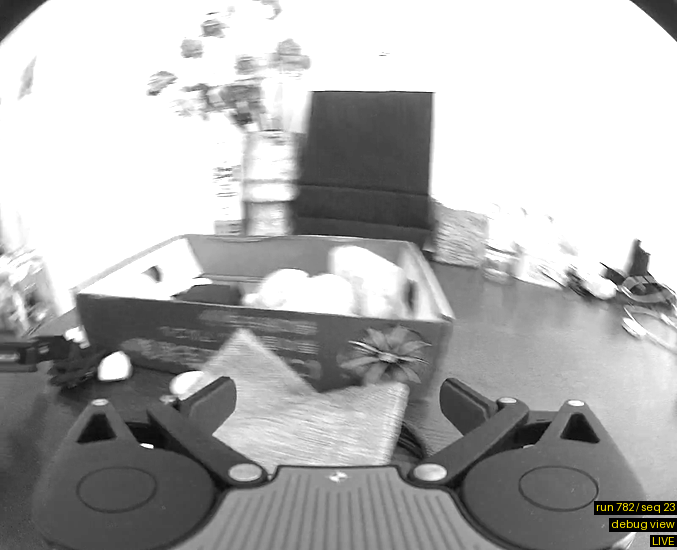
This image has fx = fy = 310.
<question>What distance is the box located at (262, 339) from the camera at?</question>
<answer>8.3 inches.</answer>
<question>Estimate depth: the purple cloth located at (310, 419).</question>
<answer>7.0 inches.</answer>
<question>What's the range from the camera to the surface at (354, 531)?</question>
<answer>1.6 inches.</answer>
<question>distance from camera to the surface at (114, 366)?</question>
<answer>8.6 inches.</answer>
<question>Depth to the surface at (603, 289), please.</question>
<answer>17.7 inches.</answer>
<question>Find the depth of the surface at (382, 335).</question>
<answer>7.9 inches.</answer>
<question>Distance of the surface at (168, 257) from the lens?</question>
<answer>14.8 inches.</answer>
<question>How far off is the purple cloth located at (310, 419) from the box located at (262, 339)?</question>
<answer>2.5 inches.</answer>
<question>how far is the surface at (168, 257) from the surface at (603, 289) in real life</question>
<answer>29.3 inches.</answer>
